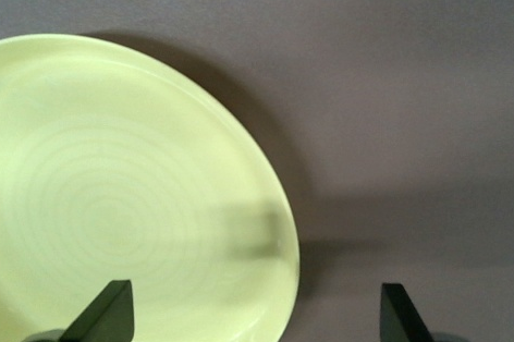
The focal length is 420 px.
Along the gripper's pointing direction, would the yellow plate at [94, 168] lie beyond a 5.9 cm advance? nope
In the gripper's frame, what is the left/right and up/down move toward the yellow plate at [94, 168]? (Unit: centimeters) left 7.7, then up 4.4
